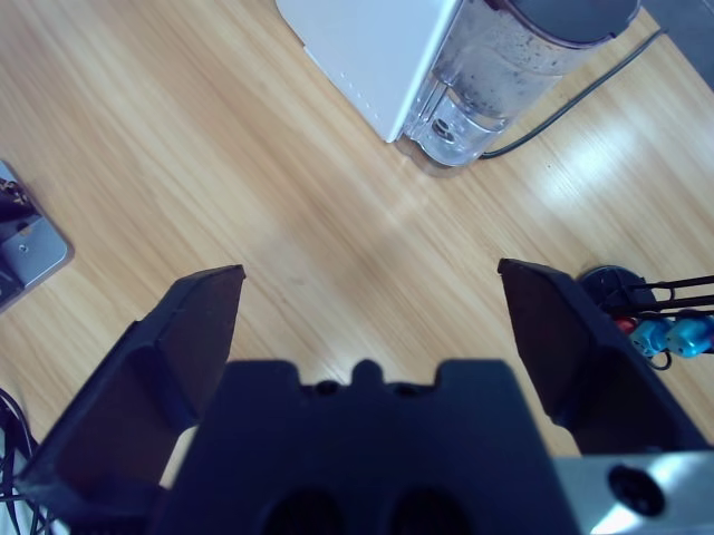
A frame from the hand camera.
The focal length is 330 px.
> How far into the scene is the spot at pixel x=185, y=104, counting from the camera? Roughly is fine. Reply in plain English.
The spot at pixel x=185, y=104 sits about 29 centimetres away.
> Seen from the camera, which is farther off, the spot at pixel x=598, y=417 or the spot at pixel x=505, y=311? Reply in plain English.
Probably the spot at pixel x=505, y=311.
> How distant is the spot at pixel x=453, y=227 from the spot at pixel x=505, y=311? Roughly is fine. Reply in plain English.
Looks like 10 centimetres.
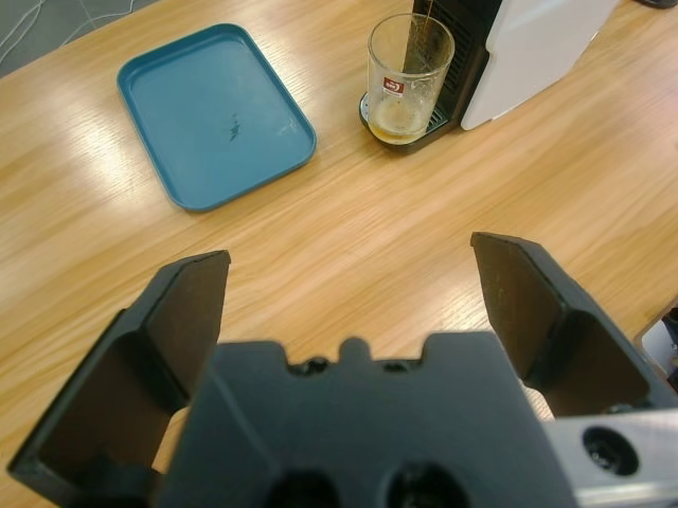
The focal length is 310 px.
> How far into the scene is the white coffee machine located at x=541, y=47, counting from the camera? Roughly is fine. Reply in plain English.
The white coffee machine located at x=541, y=47 sits about 30 centimetres away.
> Seen from the camera, which is farther off, the spot at pixel x=105, y=400 or the spot at pixel x=185, y=54? Reply in plain English.
Probably the spot at pixel x=185, y=54.
> How distant is the blue tray located at x=216, y=110 from the spot at pixel x=212, y=230? Roughly is fine. Reply in plain English.
Looks like 15 centimetres.
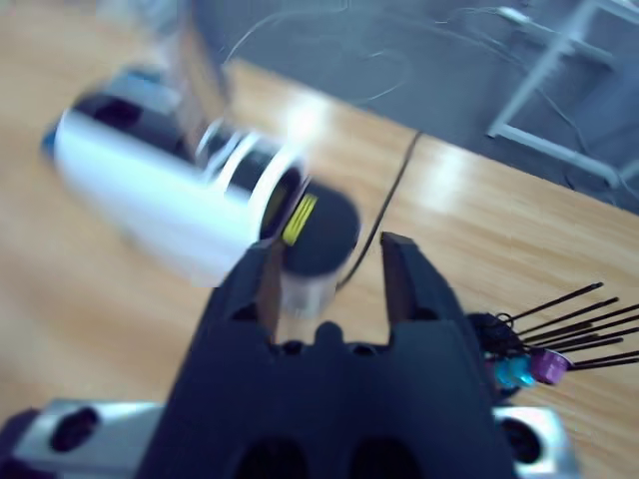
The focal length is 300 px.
> How far into the scene is the machine located at x=170, y=204, counting from the camera? Roughly is fine. Reply in plain English.
The machine located at x=170, y=204 sits about 24 centimetres away.
> Seen from the camera, which is farther off, the spot at pixel x=14, y=96 or the spot at pixel x=155, y=388? Reply in plain English.
Probably the spot at pixel x=14, y=96.
> How distant is the machine located at x=170, y=204 from the spot at pixel x=565, y=130? Roughly is fine. Reply in plain English.
Looks like 231 centimetres.
